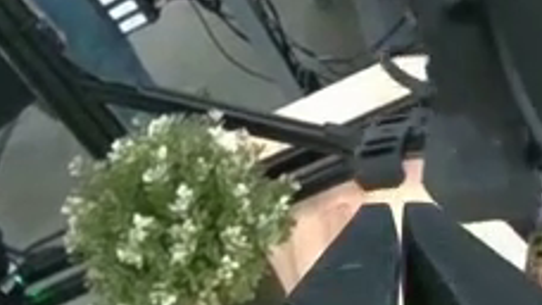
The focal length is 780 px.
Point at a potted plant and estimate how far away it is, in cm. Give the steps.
Position in the image: (177, 210)
Opposite edges: (65, 207), (289, 234)
Size in pixels = sqrt((289 - 65)**2 + (234 - 207)**2) = 226 px
Actual size ~ 18.1 cm
Depth = focal length * actual size / size in pixels = 780 * 18.1 / 226 = 62.5 cm
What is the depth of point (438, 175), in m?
0.348
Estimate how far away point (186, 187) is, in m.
0.579
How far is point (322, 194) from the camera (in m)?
0.814
